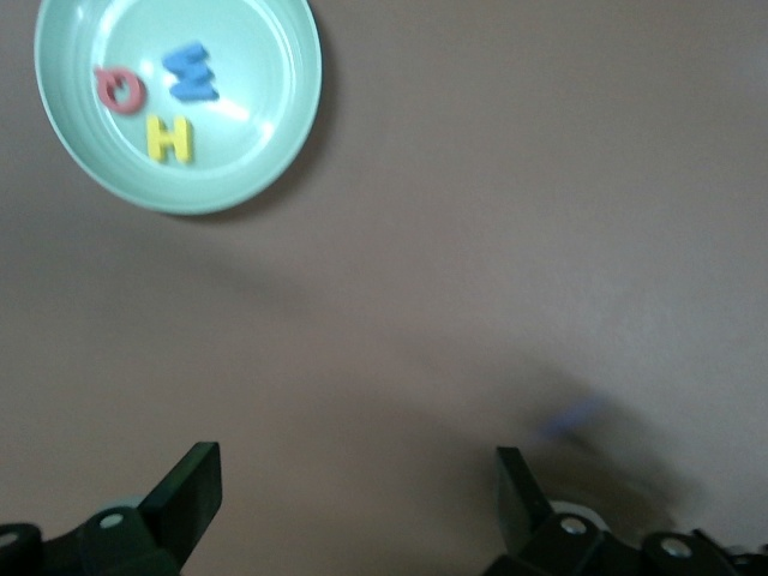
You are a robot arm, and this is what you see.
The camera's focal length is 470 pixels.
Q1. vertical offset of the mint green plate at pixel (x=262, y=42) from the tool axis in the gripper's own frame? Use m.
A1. You'd move 0.229 m up.

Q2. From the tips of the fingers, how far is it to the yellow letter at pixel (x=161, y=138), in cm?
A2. 29.4 cm.

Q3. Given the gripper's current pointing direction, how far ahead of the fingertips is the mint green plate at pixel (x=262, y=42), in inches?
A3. 7.6 in forward.

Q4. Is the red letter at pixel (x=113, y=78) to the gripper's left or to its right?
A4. Left, no doubt.

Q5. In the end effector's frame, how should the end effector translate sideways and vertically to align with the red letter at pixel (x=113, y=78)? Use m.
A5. Move 0.190 m to the left and 0.203 m up.

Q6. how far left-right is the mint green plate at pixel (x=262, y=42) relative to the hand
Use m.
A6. It comes to 0.082 m to the left.

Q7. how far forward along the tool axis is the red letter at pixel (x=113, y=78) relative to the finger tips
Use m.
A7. 0.190 m along the approach axis.

